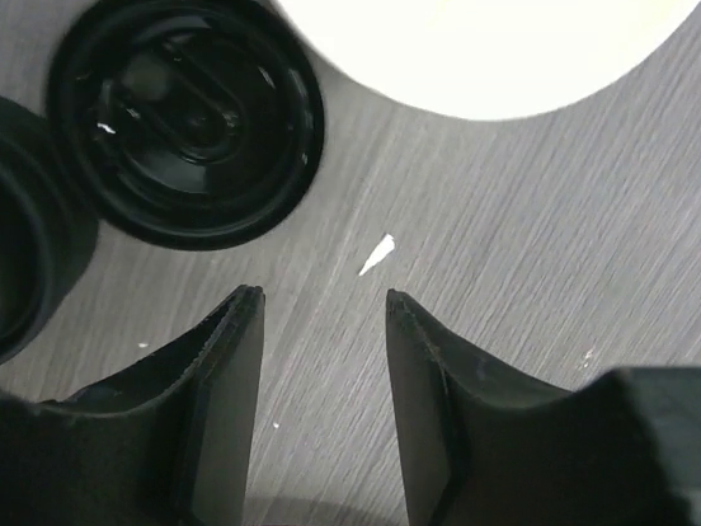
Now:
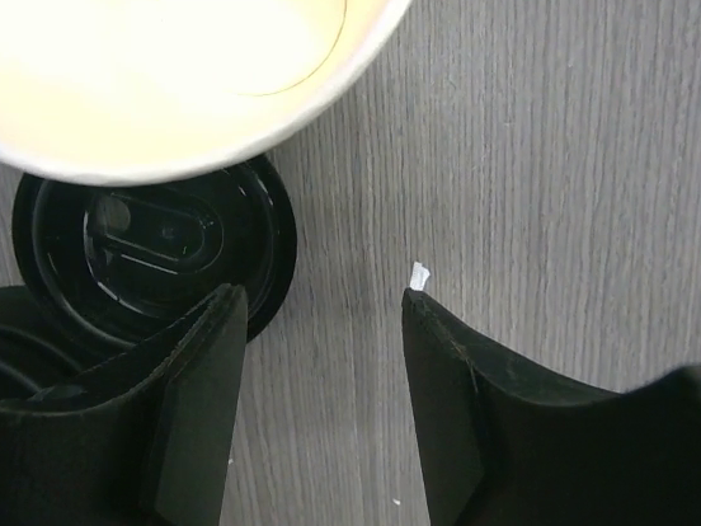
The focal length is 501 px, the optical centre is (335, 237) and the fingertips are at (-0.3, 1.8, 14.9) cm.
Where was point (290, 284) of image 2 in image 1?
[284, 218]
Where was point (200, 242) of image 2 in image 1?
[219, 139]
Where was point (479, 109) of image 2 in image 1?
[490, 138]
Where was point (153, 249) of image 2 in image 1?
[169, 124]
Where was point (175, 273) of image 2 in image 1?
[182, 156]
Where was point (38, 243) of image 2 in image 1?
[73, 76]
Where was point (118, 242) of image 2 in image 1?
[138, 101]
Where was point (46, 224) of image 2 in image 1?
[89, 58]
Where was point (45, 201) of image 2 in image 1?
[100, 40]
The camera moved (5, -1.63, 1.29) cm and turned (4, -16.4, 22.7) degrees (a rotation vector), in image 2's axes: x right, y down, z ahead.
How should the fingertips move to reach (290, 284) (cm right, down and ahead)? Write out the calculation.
Match in image 1: (284, 218)
Lens distortion: small
With the camera's turn undone = (284, 218) rotated by (-4, 16.4, -22.7) degrees = (428, 245)
Parallax in x = 428 - 290 = 138 px
Pixels from centre = 428 - 335 = 93 px
Depth = (focal length · move right - pixels from centre · move ahead) / parallax = (501 · 5 - 93 · 1.29) / 138 = (2505 - 119.97) / 138 = 2385.03 / 138 = 17.3 cm
Right of the camera = (x - centre x) · depth / focal length = (290 - 335) · 17.3 / 501 = -1.6 cm
Down from the camera = (y - centre y) · depth / focal length = (284 - 237) · 17.3 / 501 = 1.6 cm
From the fingertips = (right, down, depth) - fingertips = (-1.6, 1.6, 17.3) - (-0.3, 1.8, 14.9) = (-1.3, -0.2, 2.4) cm
Between the fingers? no
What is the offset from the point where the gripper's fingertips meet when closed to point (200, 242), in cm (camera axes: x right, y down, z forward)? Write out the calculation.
Match in image 1: (219, 139)
Lens distortion: small
With the camera's turn undone = (219, 139) rotated by (-4, 16.4, -22.7) degrees = (340, 199)
Parallax in x = 340 - 200 = 140 px
Pixels from centre = 340 - 335 = 5 px
Depth = (focal length · move right - pixels from centre · move ahead) / parallax = (501 · 5 - 5 · 1.29) / 140 = (2505 - 6.45) / 140 = 2498.55 / 140 = 17.8 cm
Right of the camera = (x - centre x) · depth / focal length = (200 - 335) · 17.8 / 501 = -4.8 cm
Down from the camera = (y - centre y) · depth / focal length = (242 - 237) · 17.8 / 501 = 0.2 cm
From the fingertips = (right, down, depth) - fingertips = (-4.8, 0.2, 17.8) - (-0.3, 1.8, 14.9) = (-4.5, -1.6, 2.9) cm
Between the fingers? no
